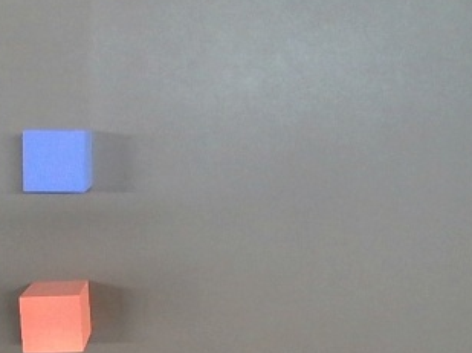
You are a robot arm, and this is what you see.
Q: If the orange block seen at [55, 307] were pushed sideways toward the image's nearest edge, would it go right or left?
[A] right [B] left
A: [B] left
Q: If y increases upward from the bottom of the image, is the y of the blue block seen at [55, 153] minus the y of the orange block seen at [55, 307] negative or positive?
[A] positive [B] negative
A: [A] positive
